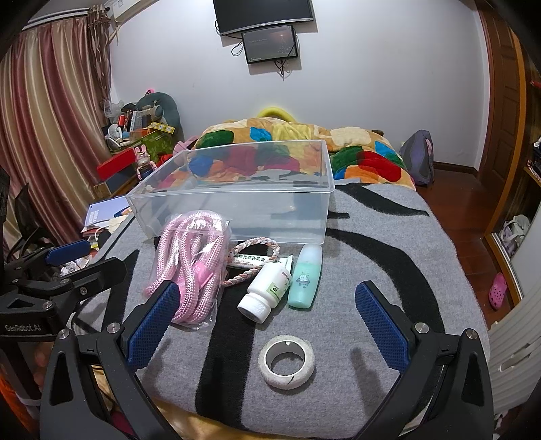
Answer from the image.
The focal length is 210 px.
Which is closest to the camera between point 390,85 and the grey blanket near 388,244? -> The grey blanket near 388,244.
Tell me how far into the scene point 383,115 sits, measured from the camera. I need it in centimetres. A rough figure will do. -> 137 centimetres.
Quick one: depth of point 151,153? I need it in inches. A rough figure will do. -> 58 inches.
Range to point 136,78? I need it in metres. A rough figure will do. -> 1.37 metres.
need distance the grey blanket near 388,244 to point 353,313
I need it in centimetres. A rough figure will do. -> 10 centimetres.
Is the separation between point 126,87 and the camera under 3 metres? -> Yes.
